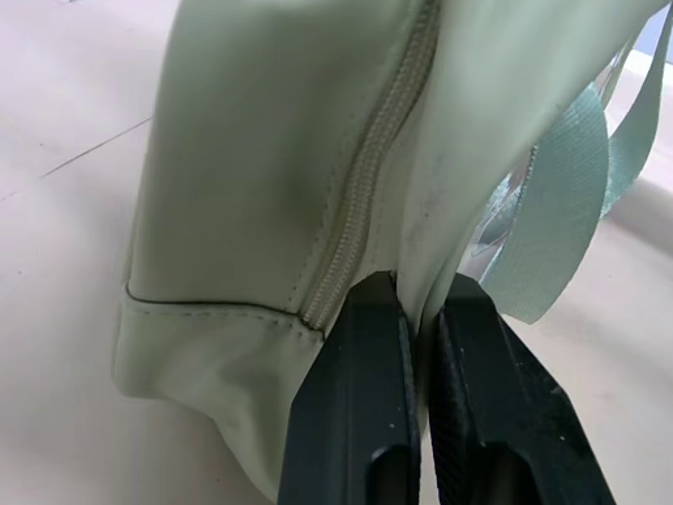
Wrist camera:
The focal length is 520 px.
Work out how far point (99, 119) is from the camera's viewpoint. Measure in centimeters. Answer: 28.0
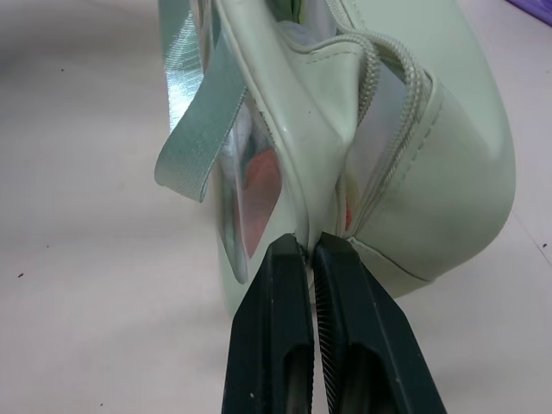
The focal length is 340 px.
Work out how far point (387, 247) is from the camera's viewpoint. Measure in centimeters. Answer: 10.7
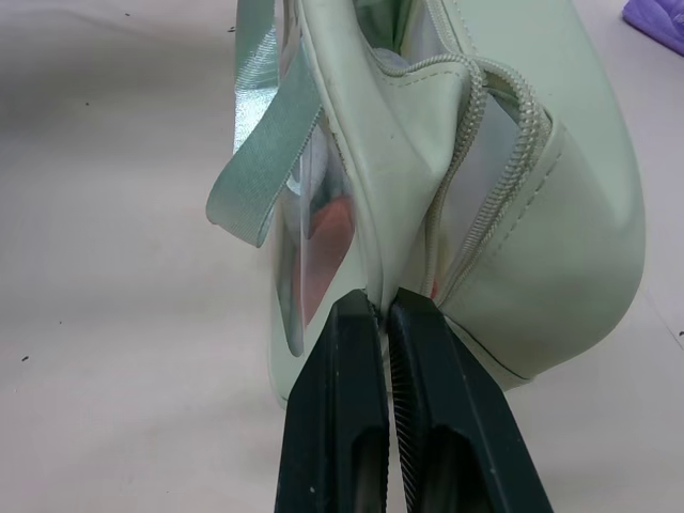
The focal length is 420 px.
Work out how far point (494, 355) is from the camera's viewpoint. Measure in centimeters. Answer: 10.9
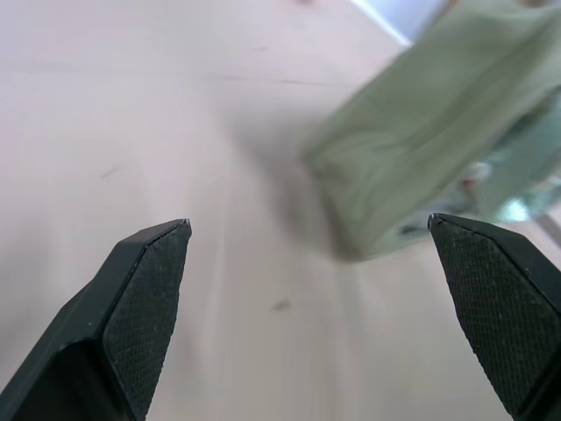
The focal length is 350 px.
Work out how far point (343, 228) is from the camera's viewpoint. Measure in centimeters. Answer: 24.7
